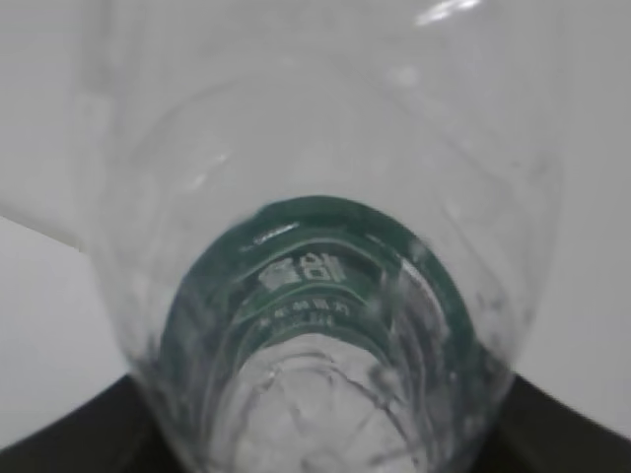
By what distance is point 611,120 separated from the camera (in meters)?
0.393

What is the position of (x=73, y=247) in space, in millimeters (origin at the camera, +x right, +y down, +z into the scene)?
(-249, 29, 497)

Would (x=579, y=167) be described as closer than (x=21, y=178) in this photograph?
Yes

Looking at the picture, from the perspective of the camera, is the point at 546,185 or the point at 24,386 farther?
the point at 546,185

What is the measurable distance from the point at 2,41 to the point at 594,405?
2.209 feet

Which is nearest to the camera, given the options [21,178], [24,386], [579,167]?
[24,386]

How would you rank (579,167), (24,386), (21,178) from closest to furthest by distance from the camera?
1. (24,386)
2. (579,167)
3. (21,178)

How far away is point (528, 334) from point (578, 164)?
6.77 inches

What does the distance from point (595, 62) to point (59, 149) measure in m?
0.485

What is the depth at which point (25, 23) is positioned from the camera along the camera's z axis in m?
0.441

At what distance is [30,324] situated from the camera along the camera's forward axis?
390mm

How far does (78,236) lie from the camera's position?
0.511 metres

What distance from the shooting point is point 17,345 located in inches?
14.50

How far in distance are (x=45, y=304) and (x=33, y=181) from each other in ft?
0.502

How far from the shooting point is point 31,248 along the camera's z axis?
1.552 ft

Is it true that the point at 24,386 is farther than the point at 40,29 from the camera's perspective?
No

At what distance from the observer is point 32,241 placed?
0.483 metres

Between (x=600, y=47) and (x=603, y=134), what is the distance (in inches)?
2.68

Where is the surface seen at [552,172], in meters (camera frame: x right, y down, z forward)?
(0.201, -0.040, 0.418)

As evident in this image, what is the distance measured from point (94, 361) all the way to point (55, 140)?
22.8 centimetres

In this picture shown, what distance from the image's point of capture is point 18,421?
316 millimetres

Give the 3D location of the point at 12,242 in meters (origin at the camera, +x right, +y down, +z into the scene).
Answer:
(-0.295, 0.023, 0.472)

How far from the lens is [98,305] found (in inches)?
17.05
